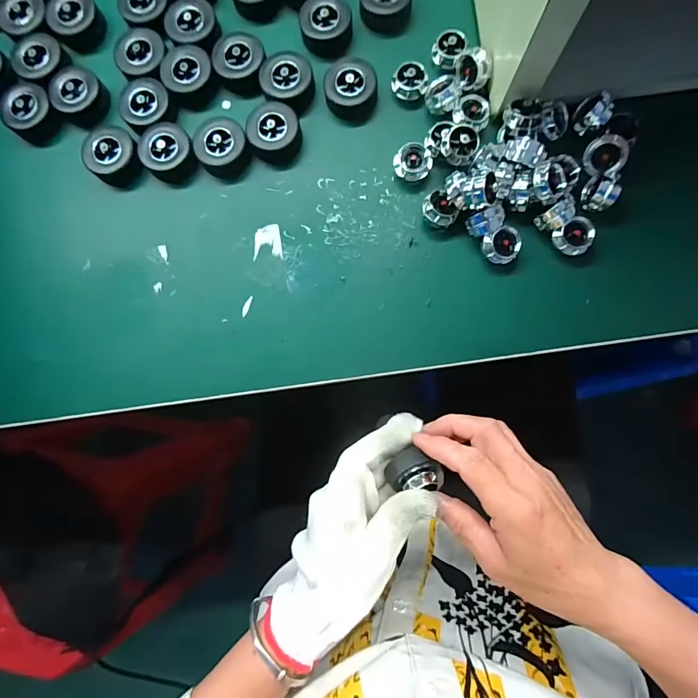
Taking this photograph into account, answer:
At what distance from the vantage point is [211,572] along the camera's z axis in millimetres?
774

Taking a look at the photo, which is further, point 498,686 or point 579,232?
point 579,232

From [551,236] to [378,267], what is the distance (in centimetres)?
11.8

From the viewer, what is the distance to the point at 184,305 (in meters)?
0.293

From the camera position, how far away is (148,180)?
309mm

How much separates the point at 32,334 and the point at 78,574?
368 millimetres

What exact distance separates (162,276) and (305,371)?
0.420 feet

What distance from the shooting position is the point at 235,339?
28.4 cm

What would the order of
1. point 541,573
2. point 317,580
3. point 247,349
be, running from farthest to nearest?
point 247,349 > point 317,580 > point 541,573

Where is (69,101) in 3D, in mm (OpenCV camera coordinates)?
(-211, -188, 308)

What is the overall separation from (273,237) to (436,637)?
1.028ft

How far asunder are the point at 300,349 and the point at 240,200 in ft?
0.398

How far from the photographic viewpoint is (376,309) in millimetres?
282

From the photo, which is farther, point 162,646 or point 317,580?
point 162,646

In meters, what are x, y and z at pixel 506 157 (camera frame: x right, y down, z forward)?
(0.104, -0.126, 0.264)

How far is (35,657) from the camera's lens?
1.834 ft

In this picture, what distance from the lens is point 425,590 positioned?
32.7cm

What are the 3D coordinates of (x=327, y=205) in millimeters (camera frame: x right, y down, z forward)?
(-16, -105, 293)

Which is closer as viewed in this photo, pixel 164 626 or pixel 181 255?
pixel 181 255

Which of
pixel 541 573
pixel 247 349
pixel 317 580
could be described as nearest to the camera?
pixel 541 573

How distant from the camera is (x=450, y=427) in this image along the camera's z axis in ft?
0.882

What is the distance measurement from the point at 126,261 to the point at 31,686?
1402 mm

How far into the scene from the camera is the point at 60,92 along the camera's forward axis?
1.008 ft
